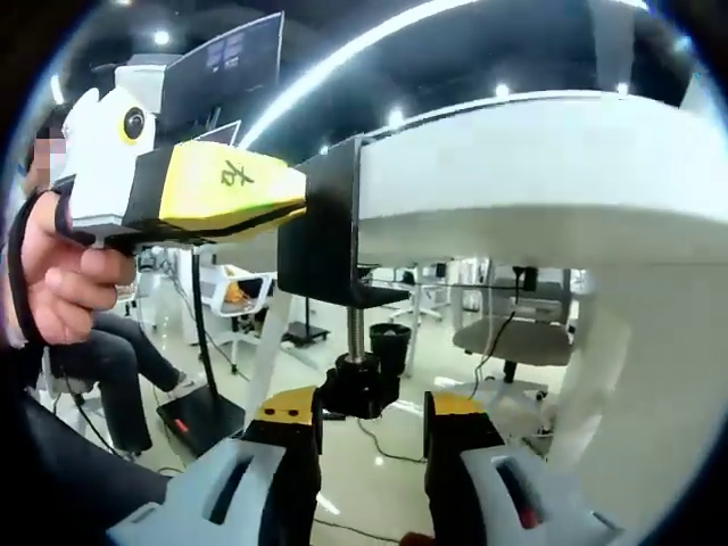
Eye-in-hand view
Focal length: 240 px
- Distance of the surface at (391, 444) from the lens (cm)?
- Seen from the camera, the surface at (391, 444) lies at a depth of 76.2cm.
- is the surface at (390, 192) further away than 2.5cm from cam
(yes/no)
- yes
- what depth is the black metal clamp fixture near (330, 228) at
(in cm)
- Measured from the camera, the black metal clamp fixture near (330, 228) is 7.6cm away.
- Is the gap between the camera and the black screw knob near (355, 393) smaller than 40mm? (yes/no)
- no
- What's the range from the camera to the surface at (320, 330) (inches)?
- In this image, the depth of the surface at (320, 330) is roughly 76.5in.
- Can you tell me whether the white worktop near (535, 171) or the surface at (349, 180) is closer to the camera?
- Of the white worktop near (535, 171) and the surface at (349, 180), the shallower in depth is the white worktop near (535, 171).
